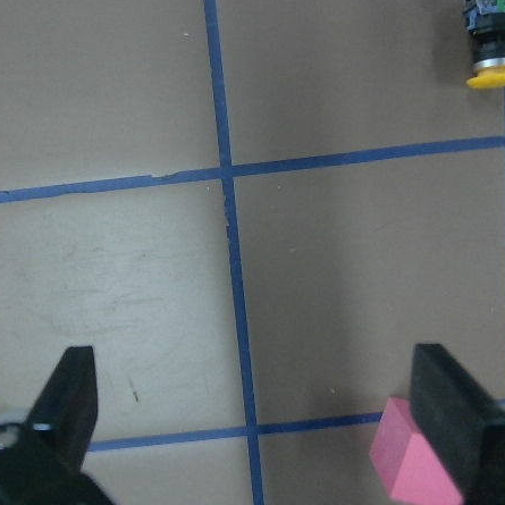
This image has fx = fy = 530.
how to center the jaws on the pink cube? left or right, up or down, how much
Report lengths in inches. -> 5.7 inches right, 8.4 inches down
Quick one: depth of the pink cube, in inches? -> Around 16.9 inches
